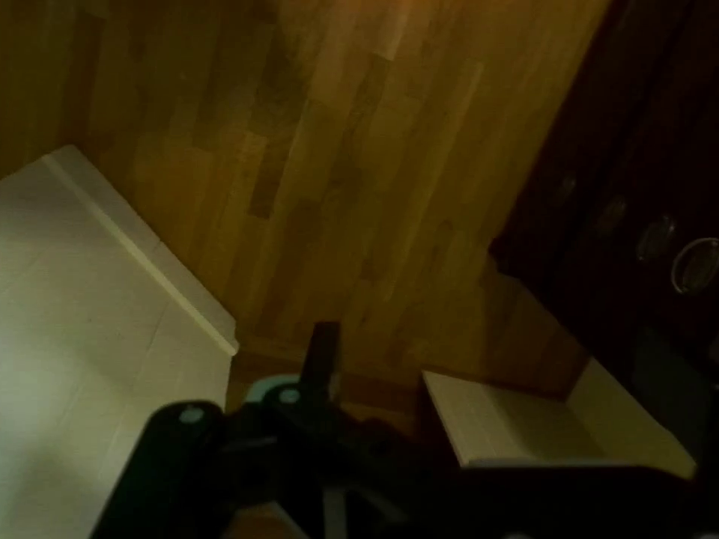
The spot at [460, 403] lies at roughly 1.76 metres from the camera.
The spot at [213, 51] lies at roughly 1.38 metres from the camera.
The spot at [507, 293] lies at roughly 1.83 metres from the camera.
The spot at [86, 221] lies at roughly 1.24 metres from the camera.
The spot at [119, 210] lies at roughly 1.40 metres from the camera.
The spot at [6, 37] lies at roughly 1.31 metres from the camera.
